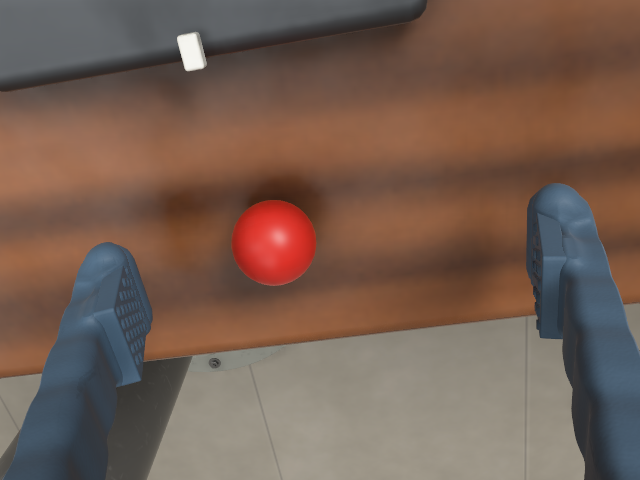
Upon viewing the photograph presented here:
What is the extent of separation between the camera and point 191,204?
0.195m

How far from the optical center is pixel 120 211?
19.7 centimetres

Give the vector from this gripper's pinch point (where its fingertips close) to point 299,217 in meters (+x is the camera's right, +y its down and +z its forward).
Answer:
(-0.010, -0.013, 0.000)

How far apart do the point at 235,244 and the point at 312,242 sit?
1.01 inches

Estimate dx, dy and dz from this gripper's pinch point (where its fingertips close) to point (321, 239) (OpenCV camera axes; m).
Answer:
(-0.002, -0.005, 0.023)

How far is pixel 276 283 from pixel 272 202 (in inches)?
1.07

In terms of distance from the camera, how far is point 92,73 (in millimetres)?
163

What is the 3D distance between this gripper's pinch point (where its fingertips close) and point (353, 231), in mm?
25

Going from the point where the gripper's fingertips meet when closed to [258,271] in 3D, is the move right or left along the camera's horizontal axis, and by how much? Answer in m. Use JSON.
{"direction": "left", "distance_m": 0.023}

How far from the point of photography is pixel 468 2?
16.2 cm

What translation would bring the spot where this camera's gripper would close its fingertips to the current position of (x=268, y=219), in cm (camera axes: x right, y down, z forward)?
(-2.0, -1.2, -0.5)

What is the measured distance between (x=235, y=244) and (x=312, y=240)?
0.026 m

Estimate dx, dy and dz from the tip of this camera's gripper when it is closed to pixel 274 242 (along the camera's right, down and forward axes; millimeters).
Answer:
(-17, -4, -7)

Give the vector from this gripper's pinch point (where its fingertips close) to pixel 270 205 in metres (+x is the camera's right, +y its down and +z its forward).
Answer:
(-0.019, -0.017, 0.000)

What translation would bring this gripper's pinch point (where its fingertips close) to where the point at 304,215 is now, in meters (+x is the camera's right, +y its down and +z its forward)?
(-0.008, -0.014, 0.004)

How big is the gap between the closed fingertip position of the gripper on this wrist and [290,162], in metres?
0.036

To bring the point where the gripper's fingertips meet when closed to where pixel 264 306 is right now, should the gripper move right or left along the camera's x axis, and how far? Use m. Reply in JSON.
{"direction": "left", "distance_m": 0.025}

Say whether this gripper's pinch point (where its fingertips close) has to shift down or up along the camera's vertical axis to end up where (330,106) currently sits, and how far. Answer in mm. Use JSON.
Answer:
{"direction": "up", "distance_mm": 50}

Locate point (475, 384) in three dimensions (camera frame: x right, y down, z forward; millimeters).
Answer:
(347, 322, 1189)

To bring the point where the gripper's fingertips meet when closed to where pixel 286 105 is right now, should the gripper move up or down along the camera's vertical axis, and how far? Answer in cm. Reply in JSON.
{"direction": "up", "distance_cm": 5.0}
